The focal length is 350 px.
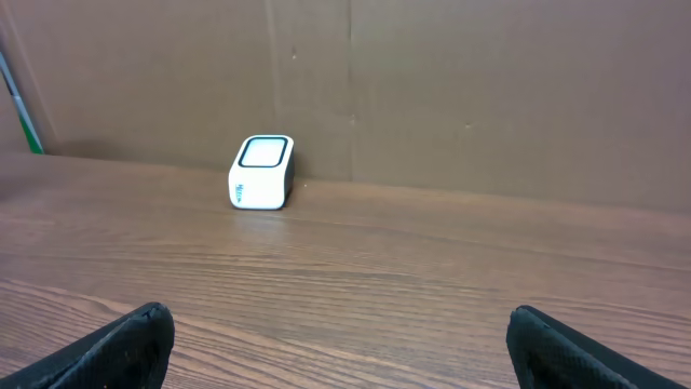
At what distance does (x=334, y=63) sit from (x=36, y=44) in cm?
68.0

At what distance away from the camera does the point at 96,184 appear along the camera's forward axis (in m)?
0.674

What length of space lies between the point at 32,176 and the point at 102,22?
0.348 m

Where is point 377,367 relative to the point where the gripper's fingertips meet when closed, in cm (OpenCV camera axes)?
(3.0, 11.2, 19.9)

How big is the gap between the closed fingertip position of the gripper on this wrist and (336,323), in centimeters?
26.1

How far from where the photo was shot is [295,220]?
0.524 metres

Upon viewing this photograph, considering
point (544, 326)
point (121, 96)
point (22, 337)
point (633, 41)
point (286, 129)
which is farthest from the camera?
point (121, 96)

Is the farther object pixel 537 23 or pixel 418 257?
pixel 537 23

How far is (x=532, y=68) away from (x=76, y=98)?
3.022 ft

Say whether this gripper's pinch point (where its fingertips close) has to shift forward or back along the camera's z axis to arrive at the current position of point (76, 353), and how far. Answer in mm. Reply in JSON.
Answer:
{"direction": "back", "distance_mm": 30}

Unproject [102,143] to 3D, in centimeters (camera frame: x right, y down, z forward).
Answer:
(-56.3, -11.7, 81.3)

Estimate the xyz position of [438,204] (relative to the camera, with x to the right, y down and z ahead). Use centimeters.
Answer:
(15.5, 1.9, 56.2)

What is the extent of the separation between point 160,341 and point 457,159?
56.3 cm

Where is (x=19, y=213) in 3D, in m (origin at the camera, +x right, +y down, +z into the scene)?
(-0.525, 0.033, 0.565)

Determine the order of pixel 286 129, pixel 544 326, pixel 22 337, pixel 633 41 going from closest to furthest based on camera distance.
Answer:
pixel 544 326, pixel 22 337, pixel 633 41, pixel 286 129

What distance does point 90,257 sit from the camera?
44.9cm

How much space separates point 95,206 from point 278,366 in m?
0.474

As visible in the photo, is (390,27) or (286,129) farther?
(286,129)

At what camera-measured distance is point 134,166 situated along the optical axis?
2.495 ft

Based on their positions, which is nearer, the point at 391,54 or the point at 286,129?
the point at 391,54

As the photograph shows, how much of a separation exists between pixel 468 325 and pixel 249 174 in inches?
14.58

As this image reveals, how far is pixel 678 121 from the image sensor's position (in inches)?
18.97

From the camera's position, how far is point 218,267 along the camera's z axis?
0.424 m

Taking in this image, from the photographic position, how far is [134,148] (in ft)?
2.596

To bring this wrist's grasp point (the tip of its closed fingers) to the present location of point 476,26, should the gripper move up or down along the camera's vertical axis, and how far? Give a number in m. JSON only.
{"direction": "up", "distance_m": 0.276}

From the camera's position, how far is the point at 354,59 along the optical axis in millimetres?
571

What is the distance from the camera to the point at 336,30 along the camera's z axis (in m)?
0.561
